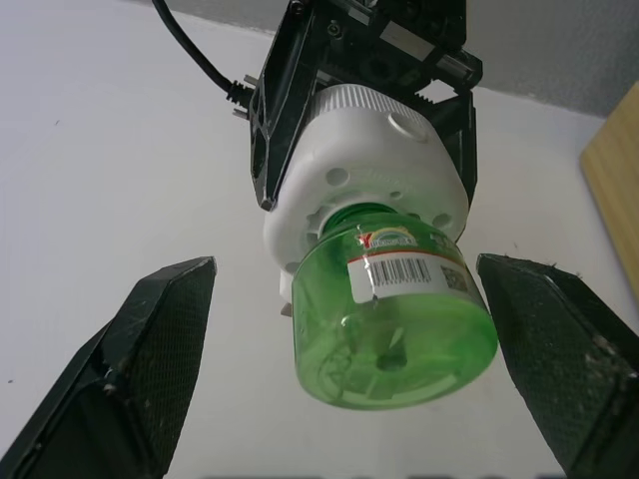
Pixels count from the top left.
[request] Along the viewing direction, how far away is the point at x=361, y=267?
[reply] about 86 millimetres
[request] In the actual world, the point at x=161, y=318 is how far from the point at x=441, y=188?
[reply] about 77 millimetres
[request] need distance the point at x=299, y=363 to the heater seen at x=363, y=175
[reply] about 49 millimetres
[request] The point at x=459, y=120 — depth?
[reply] about 146 millimetres
